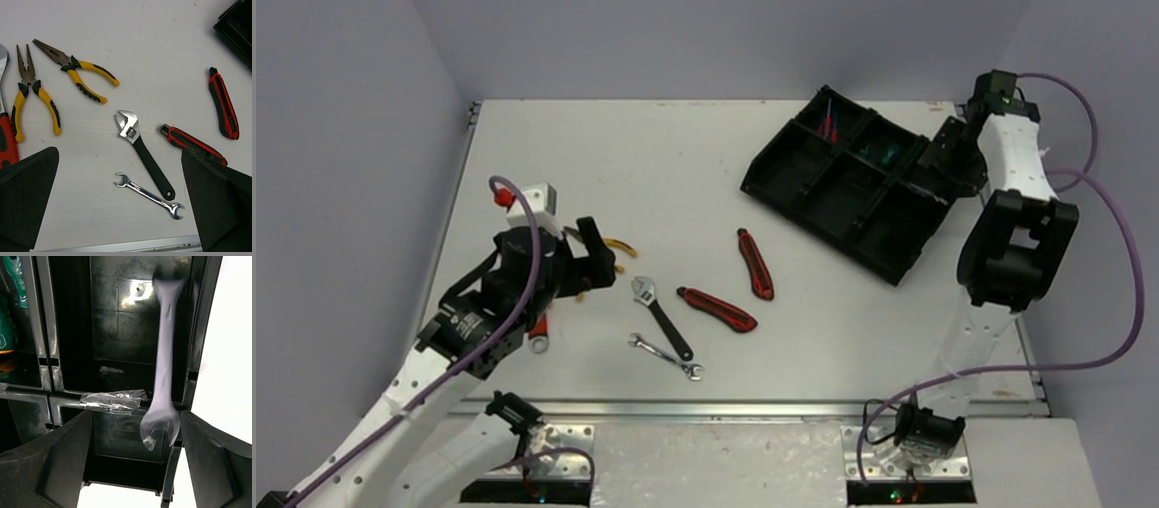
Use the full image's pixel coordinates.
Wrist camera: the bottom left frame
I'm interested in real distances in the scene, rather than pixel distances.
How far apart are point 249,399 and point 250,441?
6.6 centimetres

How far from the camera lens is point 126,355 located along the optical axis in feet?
0.783

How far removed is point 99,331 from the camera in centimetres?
23.1

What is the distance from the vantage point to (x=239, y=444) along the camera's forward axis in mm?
81

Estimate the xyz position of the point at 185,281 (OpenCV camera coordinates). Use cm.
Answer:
(5.7, -9.6, 19.4)

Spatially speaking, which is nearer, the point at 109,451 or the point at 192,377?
the point at 192,377

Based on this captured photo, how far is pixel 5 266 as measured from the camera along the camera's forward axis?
0.636 feet

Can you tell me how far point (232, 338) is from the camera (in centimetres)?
21.4

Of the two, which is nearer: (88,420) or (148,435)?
(88,420)

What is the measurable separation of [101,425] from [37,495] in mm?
216

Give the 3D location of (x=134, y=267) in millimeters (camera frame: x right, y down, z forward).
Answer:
(8, -110, 197)

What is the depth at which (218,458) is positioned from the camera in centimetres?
7.9

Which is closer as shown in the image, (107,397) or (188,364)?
(188,364)

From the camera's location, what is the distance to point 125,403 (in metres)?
0.170

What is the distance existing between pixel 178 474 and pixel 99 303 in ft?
0.873

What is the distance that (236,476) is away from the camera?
6.5 cm

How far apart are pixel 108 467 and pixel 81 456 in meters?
0.191

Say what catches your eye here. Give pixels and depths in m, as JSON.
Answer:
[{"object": "silver wrench", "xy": [164, 361], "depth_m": 0.159}]
